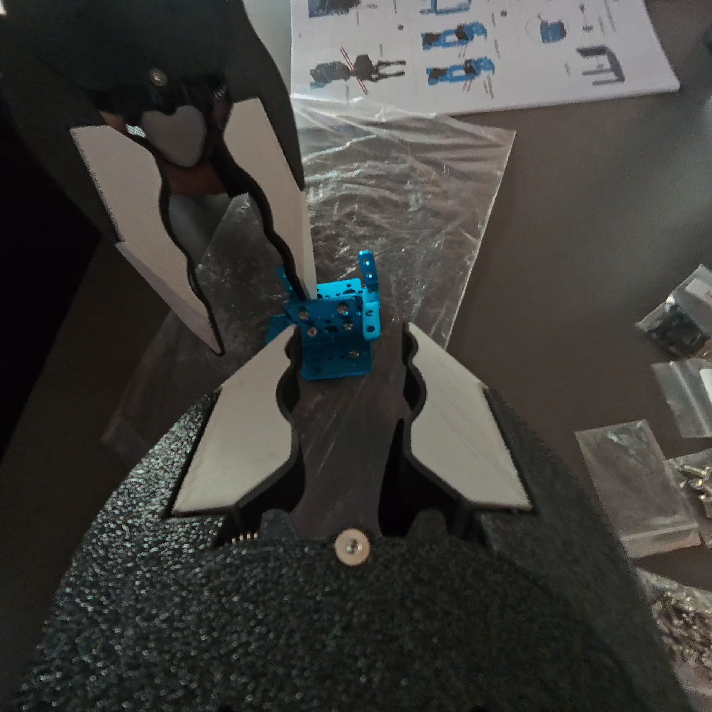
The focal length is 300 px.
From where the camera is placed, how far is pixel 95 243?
0.22 m

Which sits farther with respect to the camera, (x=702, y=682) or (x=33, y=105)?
(x=702, y=682)

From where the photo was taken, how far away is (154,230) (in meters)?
0.13

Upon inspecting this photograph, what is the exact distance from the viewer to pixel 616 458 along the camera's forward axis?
0.16m

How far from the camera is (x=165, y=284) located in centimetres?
13.5

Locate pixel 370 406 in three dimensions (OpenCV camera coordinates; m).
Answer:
(0.008, 0.029, 0.172)

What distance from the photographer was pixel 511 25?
0.804 feet

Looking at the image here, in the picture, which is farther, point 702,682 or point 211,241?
point 211,241

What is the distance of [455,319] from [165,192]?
0.16 meters

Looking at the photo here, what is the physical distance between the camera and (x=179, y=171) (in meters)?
0.17

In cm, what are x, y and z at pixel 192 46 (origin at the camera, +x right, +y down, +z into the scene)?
(-6.5, -12.2, 11.8)

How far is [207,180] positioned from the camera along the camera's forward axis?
0.572 ft

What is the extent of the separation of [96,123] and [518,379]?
0.23 meters

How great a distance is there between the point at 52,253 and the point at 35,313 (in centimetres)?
4.1

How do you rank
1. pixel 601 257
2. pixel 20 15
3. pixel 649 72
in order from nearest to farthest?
pixel 20 15
pixel 601 257
pixel 649 72

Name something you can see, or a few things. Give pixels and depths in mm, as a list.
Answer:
- printed instruction sheet (501,50): 239 mm

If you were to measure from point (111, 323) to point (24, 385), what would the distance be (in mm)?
62

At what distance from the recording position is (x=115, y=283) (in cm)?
20.7
